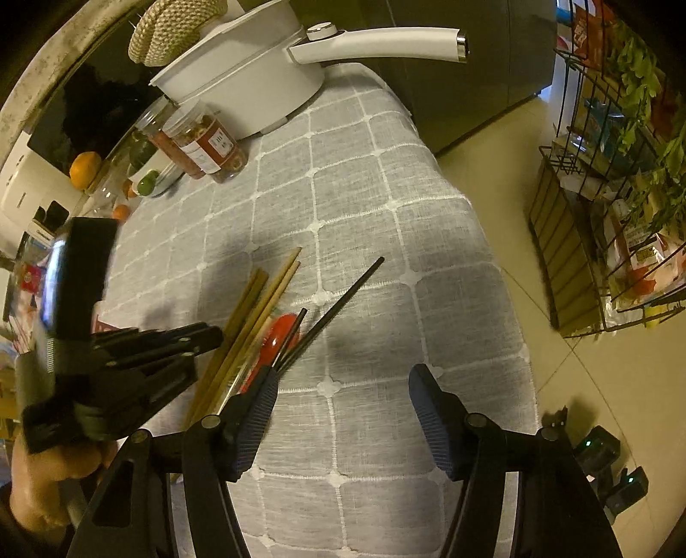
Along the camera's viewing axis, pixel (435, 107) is 440mm out.
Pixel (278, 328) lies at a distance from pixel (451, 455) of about 166mm.
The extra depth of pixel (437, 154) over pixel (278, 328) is 378mm.
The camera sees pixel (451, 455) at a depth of 62mm.
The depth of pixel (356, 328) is 191mm.
